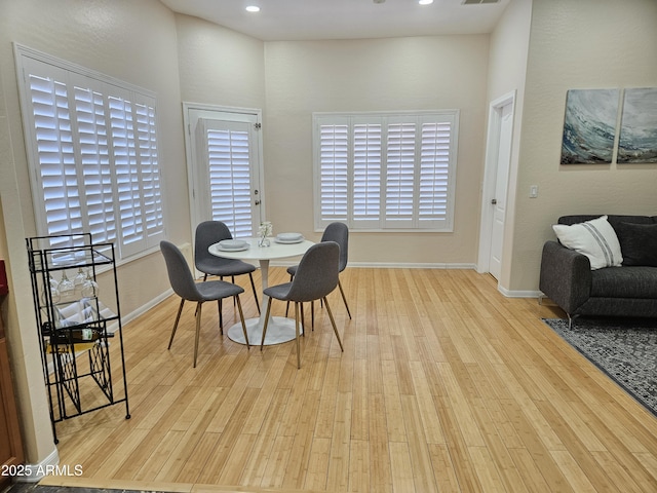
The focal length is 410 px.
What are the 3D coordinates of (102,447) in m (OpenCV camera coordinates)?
(-1.14, 1.01, 2.08)

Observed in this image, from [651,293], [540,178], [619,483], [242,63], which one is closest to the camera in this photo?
[619,483]

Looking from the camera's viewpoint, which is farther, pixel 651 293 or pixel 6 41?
pixel 651 293

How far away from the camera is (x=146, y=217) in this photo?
403 cm

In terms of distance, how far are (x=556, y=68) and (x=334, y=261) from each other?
2.95m

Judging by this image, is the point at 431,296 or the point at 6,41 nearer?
the point at 6,41

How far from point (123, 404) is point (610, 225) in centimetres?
420

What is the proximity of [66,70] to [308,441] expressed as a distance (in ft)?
9.66

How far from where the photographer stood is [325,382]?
2707 millimetres

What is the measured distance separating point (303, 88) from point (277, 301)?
2.88 metres

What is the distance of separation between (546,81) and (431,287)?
2.40 m

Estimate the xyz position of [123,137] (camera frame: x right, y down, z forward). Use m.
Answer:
(-1.79, -0.96, 3.62)

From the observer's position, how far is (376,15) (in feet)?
14.9

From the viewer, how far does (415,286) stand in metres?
4.91

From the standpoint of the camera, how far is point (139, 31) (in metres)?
3.87

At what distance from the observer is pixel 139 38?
3.88 m

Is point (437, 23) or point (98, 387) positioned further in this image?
point (437, 23)

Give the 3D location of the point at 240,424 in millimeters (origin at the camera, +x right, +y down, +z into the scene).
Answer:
(-478, 970, 2256)

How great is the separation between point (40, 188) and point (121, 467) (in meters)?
1.82

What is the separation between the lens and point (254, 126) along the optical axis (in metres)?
5.38

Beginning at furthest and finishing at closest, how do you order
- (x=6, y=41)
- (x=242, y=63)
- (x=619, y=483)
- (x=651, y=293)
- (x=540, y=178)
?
(x=242, y=63) → (x=540, y=178) → (x=651, y=293) → (x=6, y=41) → (x=619, y=483)

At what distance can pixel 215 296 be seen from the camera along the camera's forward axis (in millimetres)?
2975

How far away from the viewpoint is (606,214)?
4.09 meters
